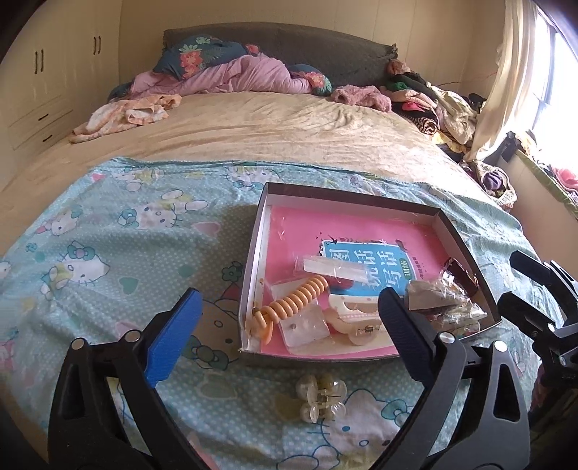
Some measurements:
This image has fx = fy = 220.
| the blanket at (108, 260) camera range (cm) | 21 |
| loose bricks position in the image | Not in this picture. |
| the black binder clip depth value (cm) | Can't see any black binder clip. |
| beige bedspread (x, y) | (252, 133) |
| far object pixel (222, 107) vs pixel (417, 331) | pixel (222, 107) |
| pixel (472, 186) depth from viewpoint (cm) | 56 |
